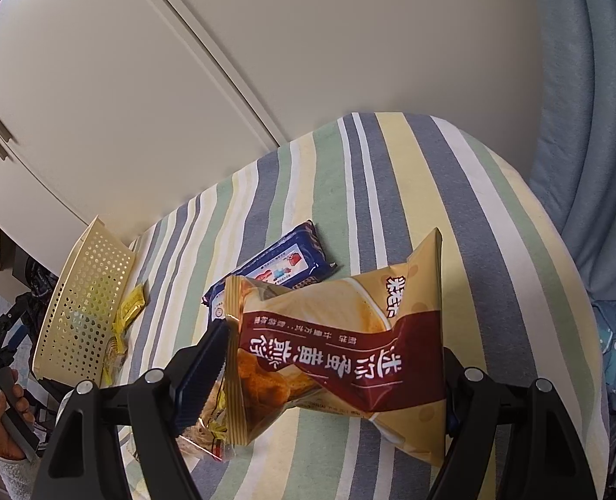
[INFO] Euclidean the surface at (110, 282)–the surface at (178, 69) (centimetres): 32.6
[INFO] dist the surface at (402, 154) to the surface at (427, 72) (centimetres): 12.7
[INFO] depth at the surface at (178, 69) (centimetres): 23.1
